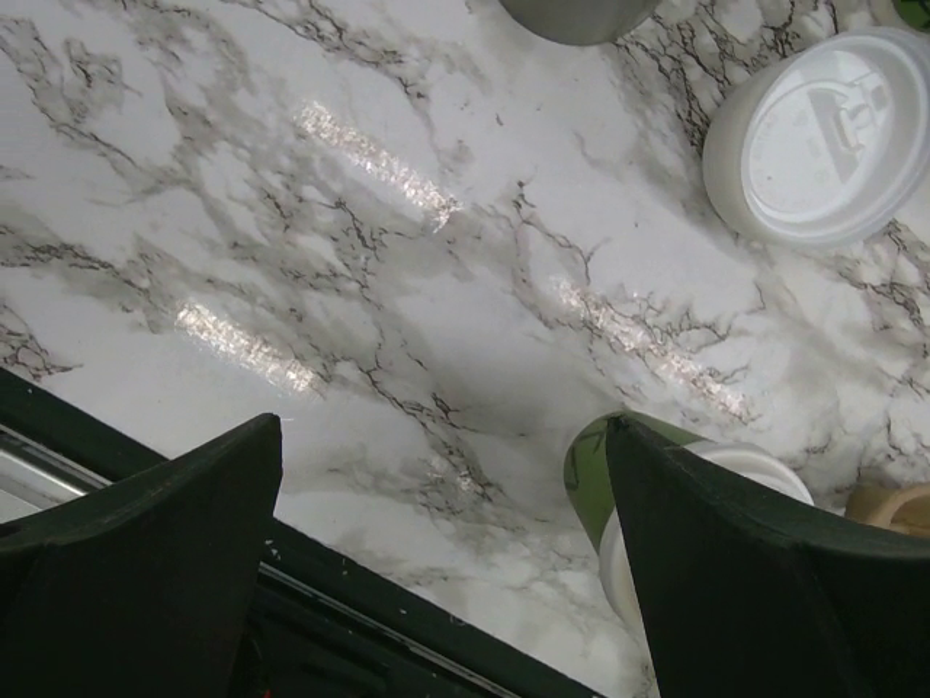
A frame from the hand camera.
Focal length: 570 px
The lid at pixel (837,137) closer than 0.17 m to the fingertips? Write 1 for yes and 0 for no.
0
